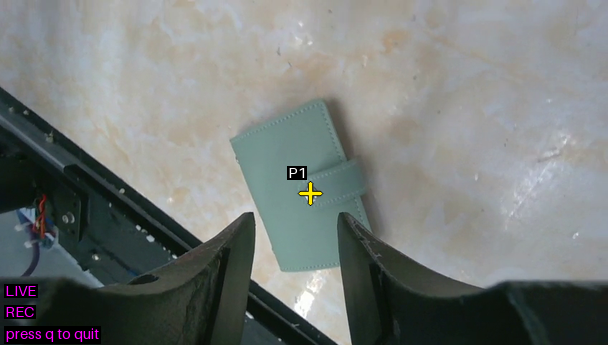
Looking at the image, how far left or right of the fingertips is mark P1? Around 8 mm to the right.
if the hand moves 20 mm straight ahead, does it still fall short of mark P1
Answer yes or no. yes
